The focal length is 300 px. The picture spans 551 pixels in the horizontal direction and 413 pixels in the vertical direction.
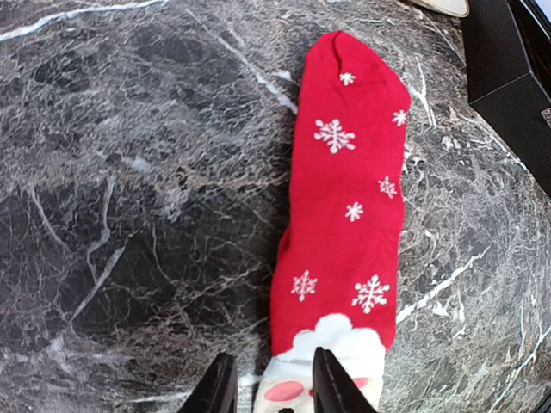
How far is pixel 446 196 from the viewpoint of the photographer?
0.640 feet

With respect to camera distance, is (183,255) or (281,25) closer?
(183,255)

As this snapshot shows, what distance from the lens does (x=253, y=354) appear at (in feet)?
0.441

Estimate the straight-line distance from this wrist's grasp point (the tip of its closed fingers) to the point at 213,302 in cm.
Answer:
5.2

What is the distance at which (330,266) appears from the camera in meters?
0.146

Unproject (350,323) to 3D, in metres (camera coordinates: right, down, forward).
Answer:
(0.044, 0.062, 0.145)

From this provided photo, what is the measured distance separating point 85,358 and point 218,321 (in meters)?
0.069

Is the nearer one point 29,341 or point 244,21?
point 29,341

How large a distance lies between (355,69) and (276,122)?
66 millimetres

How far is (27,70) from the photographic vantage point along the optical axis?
118 millimetres

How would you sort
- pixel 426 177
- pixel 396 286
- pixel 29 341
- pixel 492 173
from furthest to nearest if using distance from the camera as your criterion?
pixel 492 173, pixel 426 177, pixel 396 286, pixel 29 341

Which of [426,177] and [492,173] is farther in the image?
[492,173]

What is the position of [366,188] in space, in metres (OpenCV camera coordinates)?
(0.055, -0.011, 0.160)

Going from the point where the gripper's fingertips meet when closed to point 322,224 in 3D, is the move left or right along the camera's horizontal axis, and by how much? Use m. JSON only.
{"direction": "right", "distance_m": 0.025}

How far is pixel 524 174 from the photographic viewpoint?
25.7 cm

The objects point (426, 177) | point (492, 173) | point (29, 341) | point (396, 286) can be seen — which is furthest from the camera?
point (492, 173)

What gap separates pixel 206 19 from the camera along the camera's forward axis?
158 millimetres

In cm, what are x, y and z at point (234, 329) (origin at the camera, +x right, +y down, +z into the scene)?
(-1.6, 5.9, 13.4)

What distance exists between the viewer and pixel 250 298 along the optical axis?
0.139 metres

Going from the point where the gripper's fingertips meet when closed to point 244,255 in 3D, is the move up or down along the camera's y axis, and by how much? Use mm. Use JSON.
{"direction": "up", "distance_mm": 28}

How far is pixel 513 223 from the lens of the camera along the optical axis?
22.9cm

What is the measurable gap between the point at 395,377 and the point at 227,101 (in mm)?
196

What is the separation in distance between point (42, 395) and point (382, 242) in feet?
0.660

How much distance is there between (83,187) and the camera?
12.2cm

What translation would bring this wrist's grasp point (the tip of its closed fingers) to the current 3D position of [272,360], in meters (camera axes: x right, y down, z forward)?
(0.000, 0.022, 0.041)

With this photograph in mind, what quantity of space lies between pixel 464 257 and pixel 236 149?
0.614 ft

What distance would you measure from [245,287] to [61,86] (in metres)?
0.147
